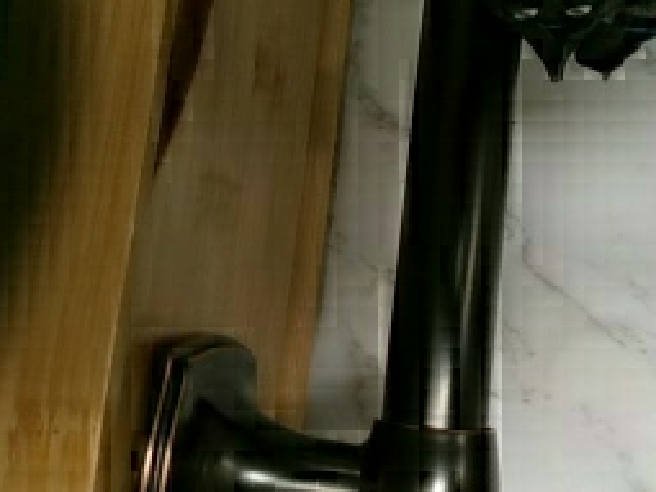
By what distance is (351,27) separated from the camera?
24.7 centimetres

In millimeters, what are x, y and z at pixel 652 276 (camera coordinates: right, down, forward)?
(94, 9, 222)

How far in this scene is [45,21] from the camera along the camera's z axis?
13.4 centimetres

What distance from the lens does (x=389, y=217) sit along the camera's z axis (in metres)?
0.24

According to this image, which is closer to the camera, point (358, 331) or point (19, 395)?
point (19, 395)

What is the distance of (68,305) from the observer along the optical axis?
0.421 ft

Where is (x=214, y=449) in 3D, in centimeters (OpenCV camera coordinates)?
(-1.9, 3.4, 13.8)

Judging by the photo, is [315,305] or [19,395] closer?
[19,395]

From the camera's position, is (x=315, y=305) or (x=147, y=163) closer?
(x=147, y=163)

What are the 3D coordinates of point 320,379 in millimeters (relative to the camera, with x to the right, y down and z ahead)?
(-2, 40, 240)

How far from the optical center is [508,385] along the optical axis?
0.748 feet

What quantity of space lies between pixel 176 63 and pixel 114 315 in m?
0.04

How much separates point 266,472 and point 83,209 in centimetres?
5.2

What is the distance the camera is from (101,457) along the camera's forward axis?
0.12 meters

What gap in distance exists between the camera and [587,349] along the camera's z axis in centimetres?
22.4

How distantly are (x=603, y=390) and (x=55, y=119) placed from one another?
16.3cm

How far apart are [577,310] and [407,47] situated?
96mm

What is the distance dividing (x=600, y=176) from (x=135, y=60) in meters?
0.15

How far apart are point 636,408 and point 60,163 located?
16.7cm

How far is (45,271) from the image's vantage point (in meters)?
0.13

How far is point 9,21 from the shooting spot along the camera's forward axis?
135 mm
